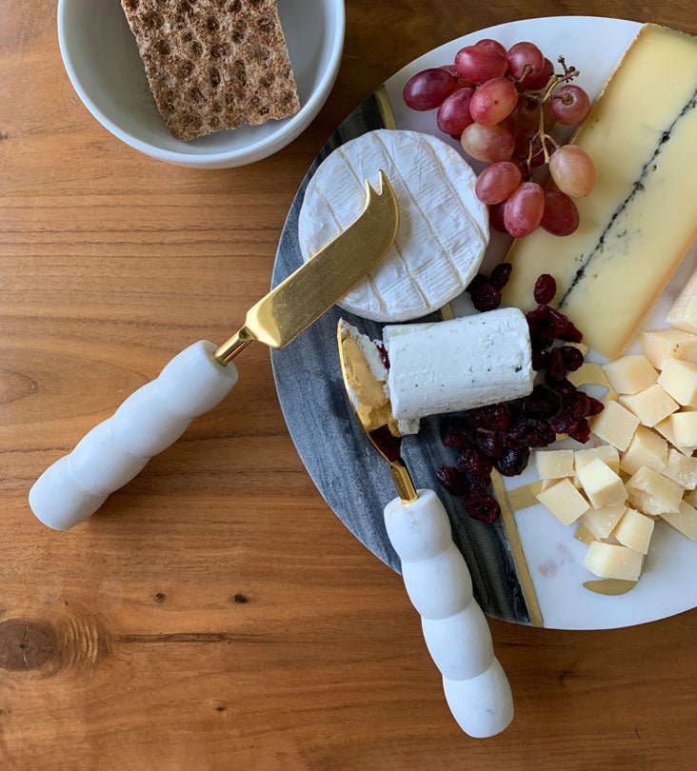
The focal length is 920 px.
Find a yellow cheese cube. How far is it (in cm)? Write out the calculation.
Location: (613, 562)
Edges: (586, 556), (641, 567)
Span in pixels = √((641 - 586)² + (567 - 556)²) = 56 px
True span ≈ 2.7 cm
Distance from the camera = focal length · true span / span in pixels = 920 · 2.7 / 56 = 44.4 cm
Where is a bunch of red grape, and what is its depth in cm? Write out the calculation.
Location: (512, 130)
Edges: (463, 49), (571, 231)
Span in pixels = √((571 - 463)² + (231 - 49)²) = 212 px
True span ≈ 9.8 cm
Distance from the camera = focal length · true span / span in pixels = 920 · 9.8 / 212 = 42.5 cm
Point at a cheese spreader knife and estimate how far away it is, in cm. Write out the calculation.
Location: (437, 583)
Edges: (340, 321), (494, 735)
Span in pixels = √((494 - 340)² + (735 - 321)²) = 442 px
True span ≈ 20.1 cm
Distance from the camera = focal length · true span / span in pixels = 920 · 20.1 / 442 = 41.8 cm
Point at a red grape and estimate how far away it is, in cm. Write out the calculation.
Location: (524, 209)
Edges: (513, 237), (535, 182)
Span in pixels = √((535 - 513)² + (237 - 182)²) = 59 px
True span ≈ 2.7 cm
Distance from the camera = focal length · true span / span in pixels = 920 · 2.7 / 59 = 42.1 cm
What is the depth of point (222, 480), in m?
0.470
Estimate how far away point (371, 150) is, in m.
0.435
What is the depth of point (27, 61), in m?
0.471
